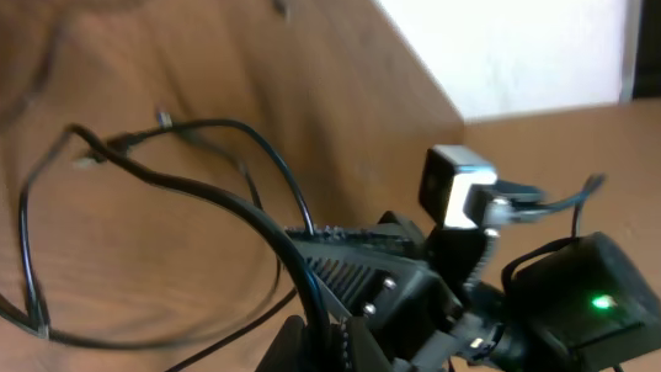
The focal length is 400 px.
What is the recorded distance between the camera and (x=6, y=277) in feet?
0.837

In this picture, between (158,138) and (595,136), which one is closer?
(158,138)

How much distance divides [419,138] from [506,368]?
62.8cm

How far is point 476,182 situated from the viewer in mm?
216

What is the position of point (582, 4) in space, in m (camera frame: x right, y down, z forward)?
(0.417, -0.300, 0.667)

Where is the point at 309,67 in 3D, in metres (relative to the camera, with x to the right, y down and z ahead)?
(-0.029, -0.159, 0.541)

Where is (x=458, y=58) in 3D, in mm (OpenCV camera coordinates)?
(265, -264, 837)

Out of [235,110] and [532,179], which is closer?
[235,110]

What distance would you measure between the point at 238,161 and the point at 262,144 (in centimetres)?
3.9

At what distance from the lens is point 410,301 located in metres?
0.225

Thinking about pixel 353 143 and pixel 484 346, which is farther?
pixel 353 143

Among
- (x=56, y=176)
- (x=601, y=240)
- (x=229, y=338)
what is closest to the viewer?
(x=601, y=240)

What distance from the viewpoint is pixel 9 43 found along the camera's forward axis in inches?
10.37

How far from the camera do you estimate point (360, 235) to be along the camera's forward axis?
23.3 centimetres

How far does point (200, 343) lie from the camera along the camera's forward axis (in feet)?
1.239

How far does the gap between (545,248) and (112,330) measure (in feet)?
1.072

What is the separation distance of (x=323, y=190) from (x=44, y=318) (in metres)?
0.351

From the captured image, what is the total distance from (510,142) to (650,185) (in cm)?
30.8

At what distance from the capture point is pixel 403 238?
9.49 inches

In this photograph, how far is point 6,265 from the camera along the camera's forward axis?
25.6 cm

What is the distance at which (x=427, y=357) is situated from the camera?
0.218 meters

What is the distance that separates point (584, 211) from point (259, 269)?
811mm

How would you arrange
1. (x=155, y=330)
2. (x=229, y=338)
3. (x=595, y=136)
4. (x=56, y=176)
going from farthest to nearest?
(x=595, y=136) → (x=229, y=338) → (x=155, y=330) → (x=56, y=176)
